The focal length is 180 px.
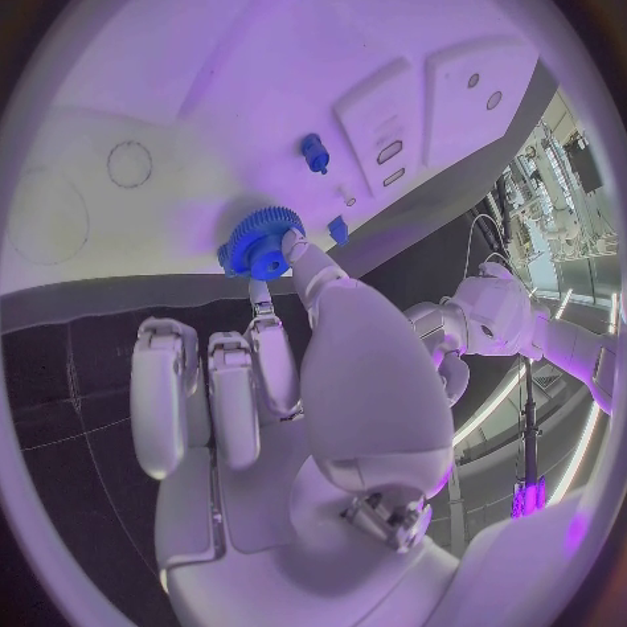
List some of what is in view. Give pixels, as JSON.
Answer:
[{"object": "gear", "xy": [255, 246]}, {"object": "board", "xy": [197, 89]}]

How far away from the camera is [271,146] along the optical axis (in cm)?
8.5

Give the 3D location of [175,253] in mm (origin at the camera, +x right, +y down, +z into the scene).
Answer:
(-112, -39, 115)

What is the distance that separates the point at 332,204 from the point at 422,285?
552 mm

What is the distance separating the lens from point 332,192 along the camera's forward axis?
0.150m

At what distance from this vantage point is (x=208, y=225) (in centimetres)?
11.3

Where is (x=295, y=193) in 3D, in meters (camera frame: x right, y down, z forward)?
(-0.014, -0.078, 0.131)

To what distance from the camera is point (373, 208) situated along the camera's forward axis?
0.209 m

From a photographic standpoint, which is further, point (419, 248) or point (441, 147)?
point (419, 248)

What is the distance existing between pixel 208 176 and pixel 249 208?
1.68 inches

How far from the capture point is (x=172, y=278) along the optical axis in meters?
0.139

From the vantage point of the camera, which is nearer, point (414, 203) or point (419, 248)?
point (414, 203)

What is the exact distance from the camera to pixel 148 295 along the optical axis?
13.6 centimetres

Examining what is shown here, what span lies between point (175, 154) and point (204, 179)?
2.3 cm

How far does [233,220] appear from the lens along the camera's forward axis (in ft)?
0.404

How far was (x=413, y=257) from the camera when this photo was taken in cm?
56.5

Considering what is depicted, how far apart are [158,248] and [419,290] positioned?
69.9 centimetres

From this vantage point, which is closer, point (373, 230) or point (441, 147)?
point (441, 147)
